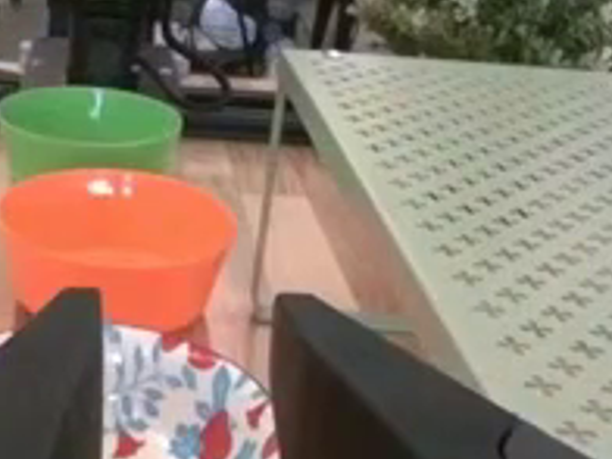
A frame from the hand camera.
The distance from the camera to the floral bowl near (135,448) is 0.369 m.
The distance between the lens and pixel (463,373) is 0.221 m.
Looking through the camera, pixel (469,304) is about 0.247 m away.
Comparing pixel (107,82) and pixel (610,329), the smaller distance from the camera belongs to pixel (610,329).
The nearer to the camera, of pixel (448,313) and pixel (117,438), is pixel (448,313).
